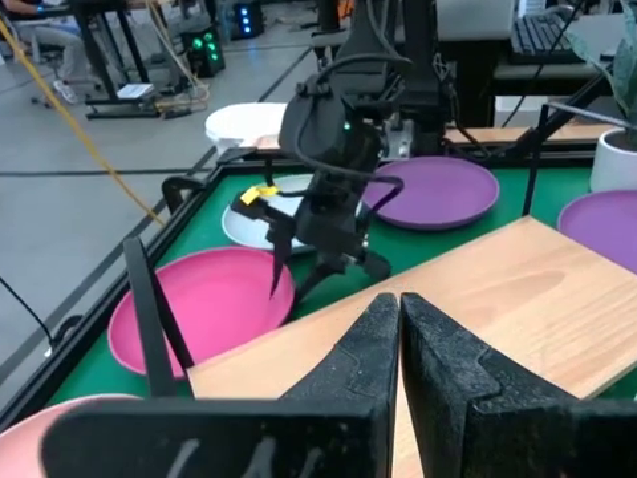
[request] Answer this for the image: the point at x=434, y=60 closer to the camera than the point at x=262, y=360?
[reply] no
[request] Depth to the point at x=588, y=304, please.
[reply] 36.4 cm
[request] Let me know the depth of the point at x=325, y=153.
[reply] 37.5 cm
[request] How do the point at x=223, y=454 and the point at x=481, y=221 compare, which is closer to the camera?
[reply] the point at x=223, y=454
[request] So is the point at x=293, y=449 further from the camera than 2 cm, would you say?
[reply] yes
